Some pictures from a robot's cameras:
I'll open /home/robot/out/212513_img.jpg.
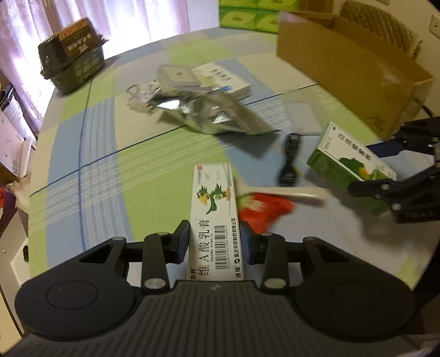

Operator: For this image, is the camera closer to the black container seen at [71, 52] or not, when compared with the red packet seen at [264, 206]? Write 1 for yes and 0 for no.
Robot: 0
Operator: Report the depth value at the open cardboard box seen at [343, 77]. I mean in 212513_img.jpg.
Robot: The depth is 28.7 centimetres.
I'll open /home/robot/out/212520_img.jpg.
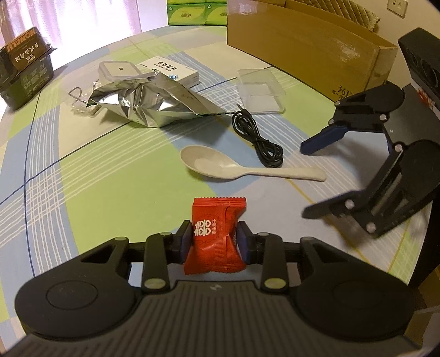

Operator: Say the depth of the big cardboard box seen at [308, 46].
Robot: It's 26.2 centimetres away.
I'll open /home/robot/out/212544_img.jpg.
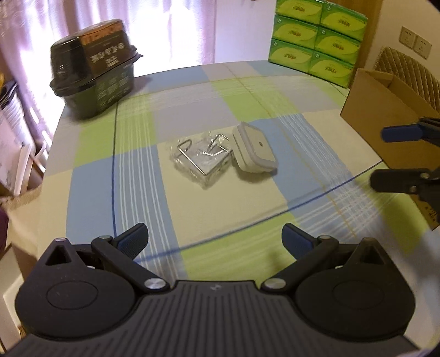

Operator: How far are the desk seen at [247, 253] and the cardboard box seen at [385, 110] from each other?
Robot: Close to 35.1 centimetres.
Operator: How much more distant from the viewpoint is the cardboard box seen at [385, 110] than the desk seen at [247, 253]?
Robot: It's 5.8 centimetres farther away.
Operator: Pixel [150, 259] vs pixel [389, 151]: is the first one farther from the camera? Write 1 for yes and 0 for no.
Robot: 0
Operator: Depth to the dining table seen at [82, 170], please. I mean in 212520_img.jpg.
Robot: Approximately 20.9 centimetres.
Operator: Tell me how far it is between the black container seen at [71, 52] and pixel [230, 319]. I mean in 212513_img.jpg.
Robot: approx 55.8 centimetres
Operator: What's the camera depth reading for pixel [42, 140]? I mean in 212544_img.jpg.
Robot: Pixel [42, 140] sits about 102.2 centimetres away.
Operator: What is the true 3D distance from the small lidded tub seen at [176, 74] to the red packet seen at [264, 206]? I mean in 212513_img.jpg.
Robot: That's roughly 24.9 centimetres.
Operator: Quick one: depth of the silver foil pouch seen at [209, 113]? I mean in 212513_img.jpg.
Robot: I'd estimate 26.1 centimetres.
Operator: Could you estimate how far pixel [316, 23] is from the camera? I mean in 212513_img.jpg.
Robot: It's roughly 26.8 centimetres from the lens.
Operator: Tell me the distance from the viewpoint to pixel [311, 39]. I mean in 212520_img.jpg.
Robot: That's 24.8 centimetres.
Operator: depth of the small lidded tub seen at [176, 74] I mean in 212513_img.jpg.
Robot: It's 30.4 centimetres away.
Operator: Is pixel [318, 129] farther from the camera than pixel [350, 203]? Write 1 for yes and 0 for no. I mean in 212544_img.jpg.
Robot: 1
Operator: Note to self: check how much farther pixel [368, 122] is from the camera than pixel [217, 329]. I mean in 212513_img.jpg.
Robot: My estimate is 24.0 centimetres.
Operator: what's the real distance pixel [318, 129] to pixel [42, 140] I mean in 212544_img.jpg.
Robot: Estimated: 154.6 centimetres.
